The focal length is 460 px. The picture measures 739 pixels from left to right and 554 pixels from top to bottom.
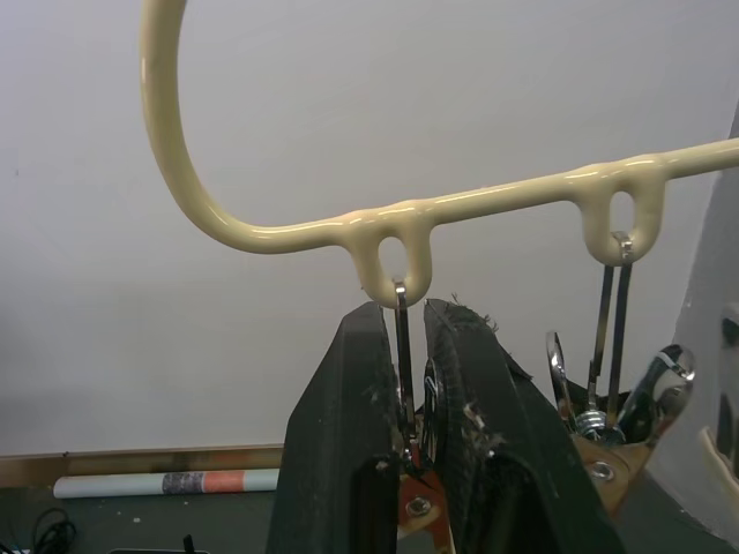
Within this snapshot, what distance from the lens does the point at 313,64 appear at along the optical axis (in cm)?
70.6

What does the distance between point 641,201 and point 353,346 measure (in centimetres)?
6.8

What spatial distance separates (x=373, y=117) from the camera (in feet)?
2.424

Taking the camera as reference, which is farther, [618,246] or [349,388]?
[618,246]

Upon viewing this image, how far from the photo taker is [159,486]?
0.991 metres

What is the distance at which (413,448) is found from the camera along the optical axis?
0.081m

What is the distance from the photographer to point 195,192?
8.3 centimetres

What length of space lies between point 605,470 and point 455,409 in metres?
0.051

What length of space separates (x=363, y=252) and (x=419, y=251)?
12mm

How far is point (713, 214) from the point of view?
76.5 centimetres

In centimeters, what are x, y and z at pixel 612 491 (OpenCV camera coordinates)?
(5.2, 4.6, 9.4)

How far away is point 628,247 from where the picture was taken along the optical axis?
0.102 m

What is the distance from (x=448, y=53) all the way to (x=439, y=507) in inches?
29.19

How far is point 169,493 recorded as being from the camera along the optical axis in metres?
0.993

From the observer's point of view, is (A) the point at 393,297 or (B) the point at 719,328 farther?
(B) the point at 719,328

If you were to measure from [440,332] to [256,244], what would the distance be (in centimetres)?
4.0

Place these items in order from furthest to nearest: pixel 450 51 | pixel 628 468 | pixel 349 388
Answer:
1. pixel 450 51
2. pixel 628 468
3. pixel 349 388

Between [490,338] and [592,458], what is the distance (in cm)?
4.2

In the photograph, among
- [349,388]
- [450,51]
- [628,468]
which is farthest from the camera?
[450,51]

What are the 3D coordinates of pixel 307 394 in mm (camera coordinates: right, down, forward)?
(-9, 19, 71)

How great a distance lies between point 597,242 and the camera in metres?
0.101

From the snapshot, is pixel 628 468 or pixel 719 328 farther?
pixel 719 328

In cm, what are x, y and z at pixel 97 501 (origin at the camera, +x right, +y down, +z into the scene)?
(-60.5, 51.2, 100.5)
